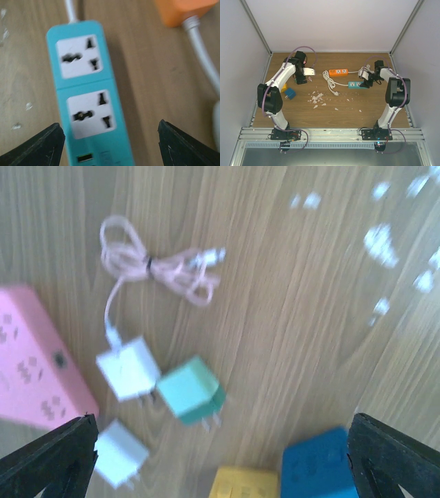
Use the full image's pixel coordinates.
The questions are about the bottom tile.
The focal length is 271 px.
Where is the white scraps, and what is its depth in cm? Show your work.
Position in the image: (381, 238)
Endpoints: (375, 227), (383, 266)
Apparent size = √((383 − 375)² + (266 − 227)²) = 40 px
Real size ≈ 2.5 cm
Distance = focal length × real size ÷ apparent size = 271 × 2.5 ÷ 40 = 16.9 cm
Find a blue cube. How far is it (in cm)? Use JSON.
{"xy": [319, 470], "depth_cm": 19.4}
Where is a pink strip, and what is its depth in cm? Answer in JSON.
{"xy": [31, 366], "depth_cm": 24.5}
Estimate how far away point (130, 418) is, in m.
0.279
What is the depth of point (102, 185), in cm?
20.3
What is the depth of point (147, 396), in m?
0.263
